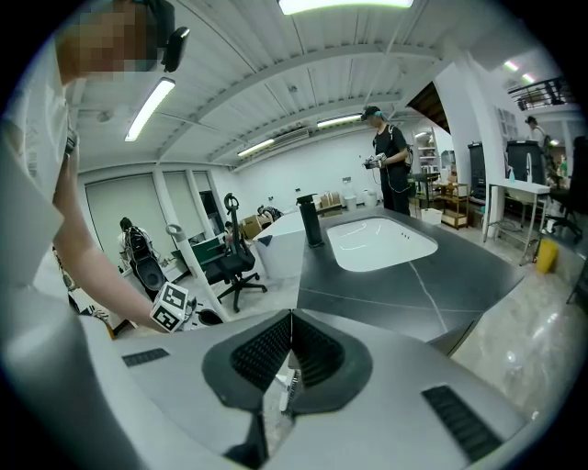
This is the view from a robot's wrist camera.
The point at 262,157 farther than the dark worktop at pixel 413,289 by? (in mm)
I'd say 3887 mm.
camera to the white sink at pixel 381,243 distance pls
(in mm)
Somewhere near 457 mm.
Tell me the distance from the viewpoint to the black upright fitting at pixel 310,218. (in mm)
It's roughly 462 mm from the lens.
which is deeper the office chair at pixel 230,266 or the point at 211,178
The point at 211,178 lies farther out.
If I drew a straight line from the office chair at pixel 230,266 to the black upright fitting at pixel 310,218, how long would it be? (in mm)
It comes to 1122 mm.
